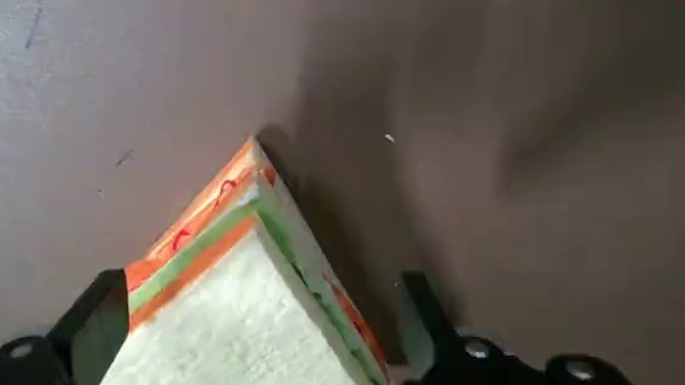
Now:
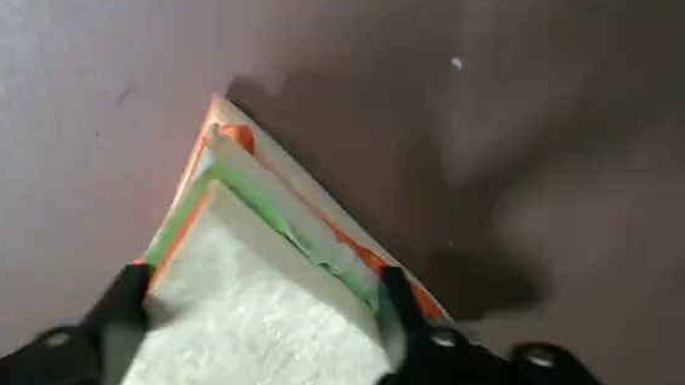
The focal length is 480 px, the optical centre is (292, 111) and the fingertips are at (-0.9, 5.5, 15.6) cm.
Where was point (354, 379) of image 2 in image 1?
out of view
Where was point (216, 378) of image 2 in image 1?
[196, 384]
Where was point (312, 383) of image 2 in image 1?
out of view
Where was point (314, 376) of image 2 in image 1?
out of view
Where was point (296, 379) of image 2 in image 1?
out of view
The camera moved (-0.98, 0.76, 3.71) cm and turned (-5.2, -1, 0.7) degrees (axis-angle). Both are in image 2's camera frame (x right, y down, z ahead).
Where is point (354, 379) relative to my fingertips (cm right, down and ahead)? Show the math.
In image 1: out of view, so can't triangulate
Depth by eye ≈ 13.7 cm
Right of the camera = (x − centre x) × depth ÷ focal length = (354 − 292) × 13.7 ÷ 480 = 1.8 cm
Down from the camera = (y − centre y) × depth ÷ focal length = (379 − 111) × 13.7 ÷ 480 = 7.6 cm
From the fingertips = (right, down, depth) − fingertips = (1.8, 7.6, 13.7) − (-0.9, 5.5, 15.6) = (2.7, 2.1, -1.9) cm
Would the fingertips close on that exact spot? no
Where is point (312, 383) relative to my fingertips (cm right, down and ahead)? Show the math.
In image 1: out of view, so can't triangulate
Depth by eye ≈ 13.8 cm
Right of the camera = (x − centre x) × depth ÷ focal length = (312 − 292) × 13.8 ÷ 480 = 0.6 cm
Down from the camera = (y − centre y) × depth ÷ focal length = (383 − 111) × 13.8 ÷ 480 = 7.8 cm
From the fingertips = (right, down, depth) − fingertips = (0.6, 7.8, 13.8) − (-0.9, 5.5, 15.6) = (1.5, 2.3, -1.8) cm
Would the fingertips close on that exact spot? no
